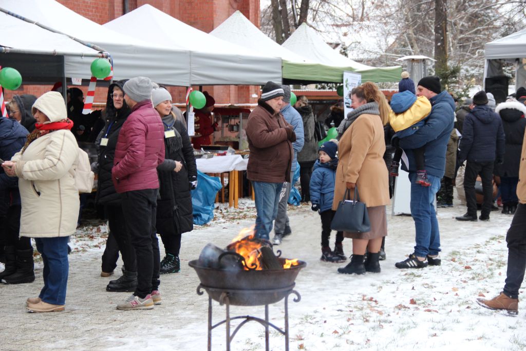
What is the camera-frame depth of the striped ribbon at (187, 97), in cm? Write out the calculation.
Edges: (191, 86), (186, 104)
Actual size across the line of sight ≈ 28.4 cm
Size in pixels = √((191 − 186)² + (104 − 86)²) = 19 px
Focal length ≈ 690 px
Distance = focal length × actual size / size in pixels = 690 × 28.4 / 19 = 1031.4 cm
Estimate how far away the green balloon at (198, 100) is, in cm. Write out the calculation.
Edges: (197, 90), (197, 109)
Actual size across the line of sight ≈ 29.2 cm
Size in pixels = 109 − 90 = 19 px
Distance = focal length × actual size / size in pixels = 690 × 29.2 / 19 = 1060.4 cm
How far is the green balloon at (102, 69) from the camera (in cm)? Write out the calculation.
Edges: (90, 68), (111, 68)
Actual size across the line of sight ≈ 24.9 cm
Size in pixels = 111 − 90 = 21 px
Distance = focal length × actual size / size in pixels = 690 × 24.9 / 21 = 818.1 cm
